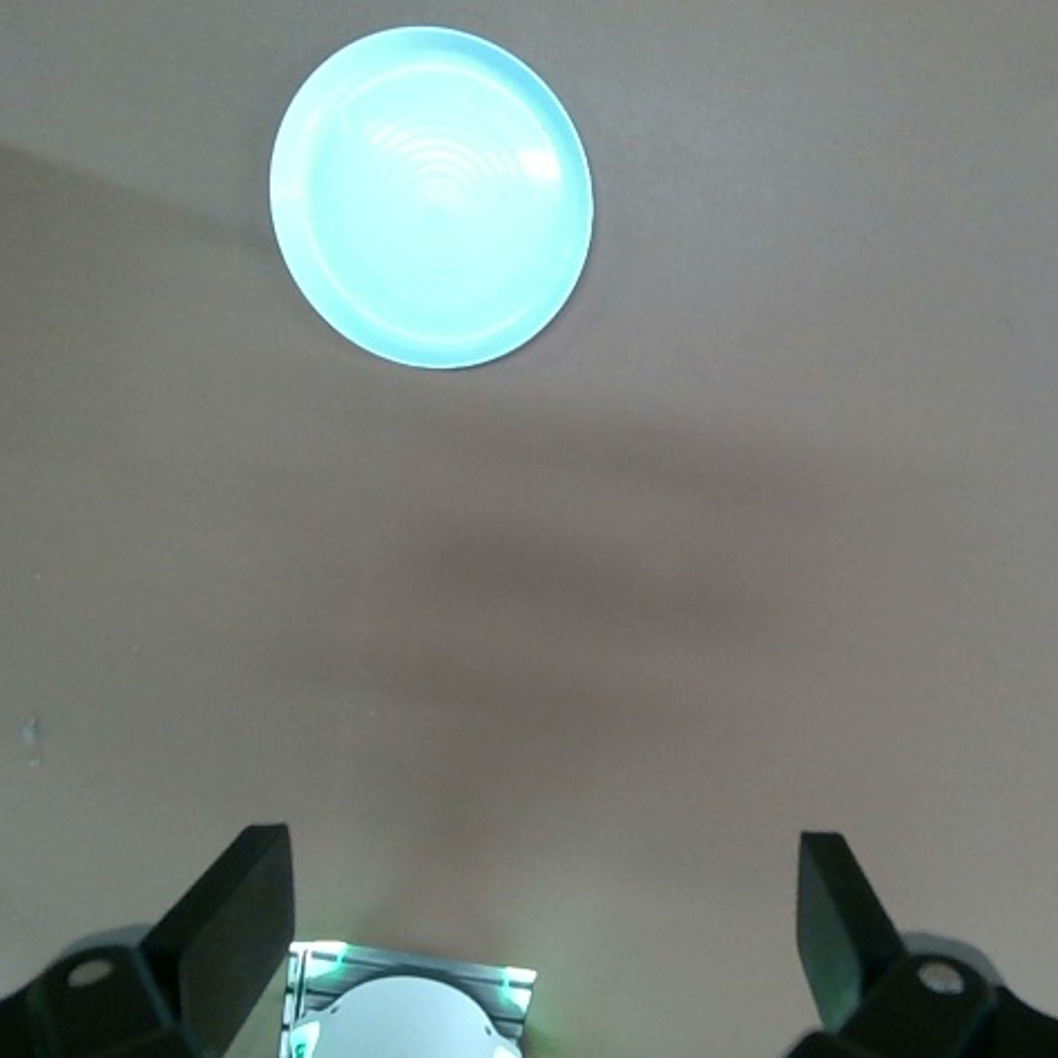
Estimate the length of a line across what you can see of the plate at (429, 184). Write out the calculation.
Physical span ≈ 18.8 cm
Opposite edges: (271, 197), (592, 197)
Span in the image = 592 - 271 = 321 px
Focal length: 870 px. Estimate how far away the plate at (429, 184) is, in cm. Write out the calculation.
Distance = focal length * physical span / span in the image = 870 * 18.8 / 321 = 51.0 cm
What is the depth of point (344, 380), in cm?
54.7
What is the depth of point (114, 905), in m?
0.67
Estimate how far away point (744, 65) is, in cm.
49.6
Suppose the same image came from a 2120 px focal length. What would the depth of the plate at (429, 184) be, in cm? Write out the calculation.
Distance = focal length * physical span / span in the image = 2120 * 18.8 / 321 = 124.2 cm
